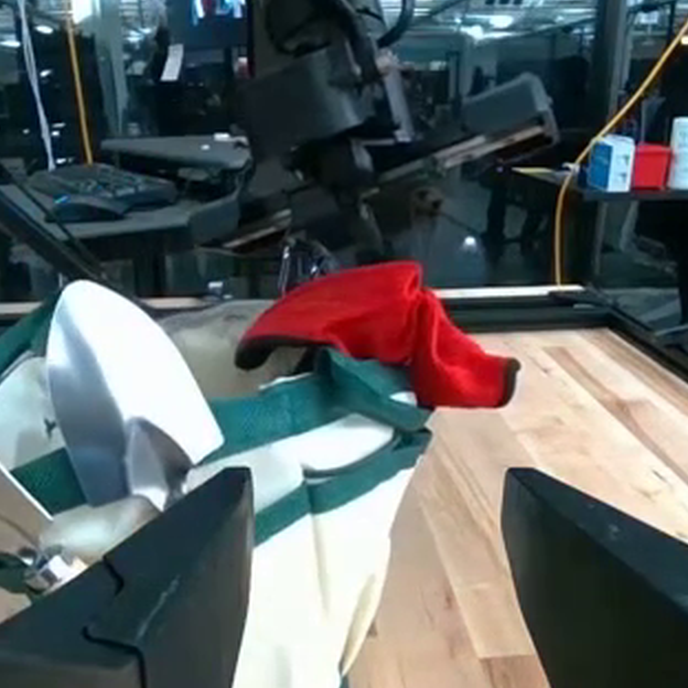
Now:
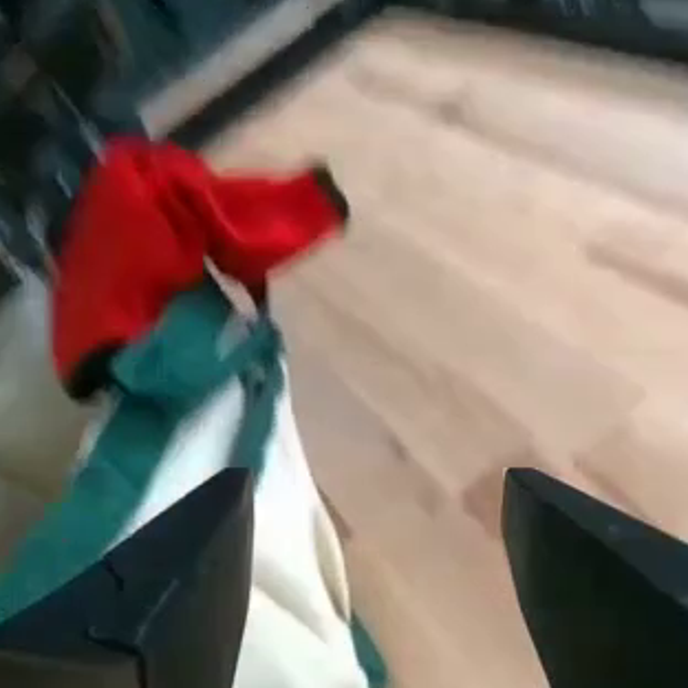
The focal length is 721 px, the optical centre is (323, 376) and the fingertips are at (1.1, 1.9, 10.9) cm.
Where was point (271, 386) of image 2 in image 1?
[411, 450]
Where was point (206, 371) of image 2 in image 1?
[378, 403]
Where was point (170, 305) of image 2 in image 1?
[369, 360]
